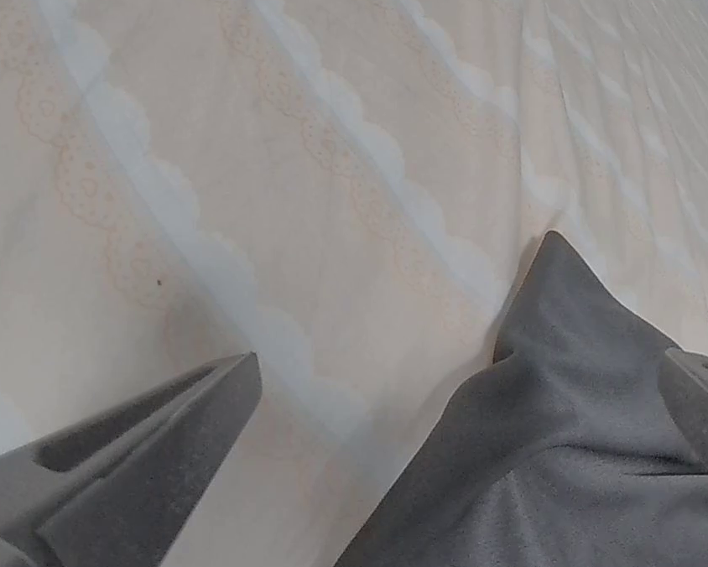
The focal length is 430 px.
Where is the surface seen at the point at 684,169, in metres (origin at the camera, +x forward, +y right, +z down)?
(0.297, 0.282, -0.083)

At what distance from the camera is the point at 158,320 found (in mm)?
126

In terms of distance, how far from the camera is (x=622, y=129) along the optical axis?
0.836 feet

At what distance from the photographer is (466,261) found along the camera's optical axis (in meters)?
0.174

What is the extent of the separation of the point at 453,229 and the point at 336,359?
0.231 feet

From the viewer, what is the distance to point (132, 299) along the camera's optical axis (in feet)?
0.406

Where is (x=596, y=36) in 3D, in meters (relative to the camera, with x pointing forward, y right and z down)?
(0.277, 0.196, -0.196)

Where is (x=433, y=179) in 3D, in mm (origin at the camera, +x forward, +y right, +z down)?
(175, 32, -42)

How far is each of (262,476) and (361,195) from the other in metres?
0.098

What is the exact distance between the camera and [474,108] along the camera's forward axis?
0.190m

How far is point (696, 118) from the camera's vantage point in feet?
1.136

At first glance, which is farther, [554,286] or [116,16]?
[554,286]

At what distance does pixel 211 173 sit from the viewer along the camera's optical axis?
13.9 centimetres

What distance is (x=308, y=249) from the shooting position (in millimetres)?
149

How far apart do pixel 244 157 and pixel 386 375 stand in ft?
0.286

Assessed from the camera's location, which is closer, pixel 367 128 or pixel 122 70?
pixel 122 70

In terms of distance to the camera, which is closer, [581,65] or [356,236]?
[356,236]

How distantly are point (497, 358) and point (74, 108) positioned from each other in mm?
171

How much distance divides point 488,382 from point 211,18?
17.0 centimetres

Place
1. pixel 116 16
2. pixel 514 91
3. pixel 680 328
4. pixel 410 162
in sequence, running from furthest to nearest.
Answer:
pixel 680 328
pixel 514 91
pixel 410 162
pixel 116 16

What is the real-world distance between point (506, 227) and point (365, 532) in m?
0.131

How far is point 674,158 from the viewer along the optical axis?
29.0 cm

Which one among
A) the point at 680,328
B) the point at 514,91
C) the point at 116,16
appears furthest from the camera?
the point at 680,328
